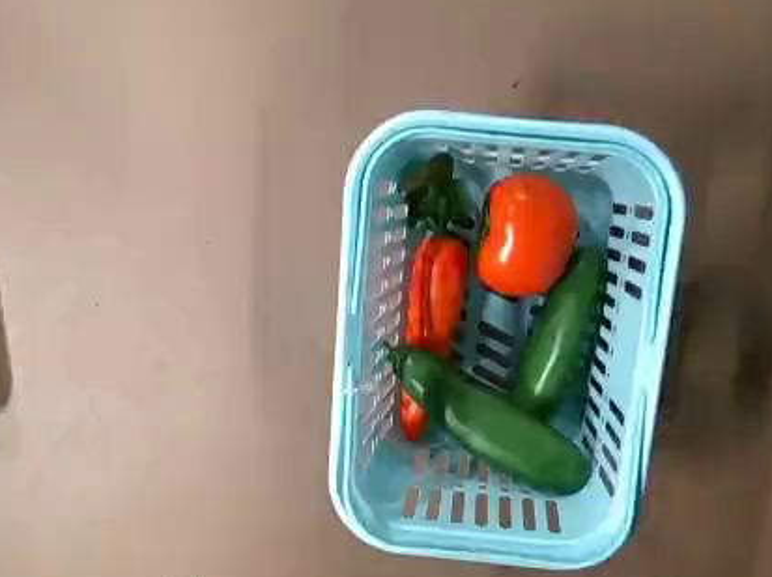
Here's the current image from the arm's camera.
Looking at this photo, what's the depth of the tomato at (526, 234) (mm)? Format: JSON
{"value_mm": 494}
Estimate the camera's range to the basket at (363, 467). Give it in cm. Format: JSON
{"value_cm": 49.6}
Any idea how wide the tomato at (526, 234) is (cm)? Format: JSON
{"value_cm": 6.7}
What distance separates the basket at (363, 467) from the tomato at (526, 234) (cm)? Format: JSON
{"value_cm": 19.4}
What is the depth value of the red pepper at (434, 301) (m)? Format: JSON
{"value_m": 0.547}
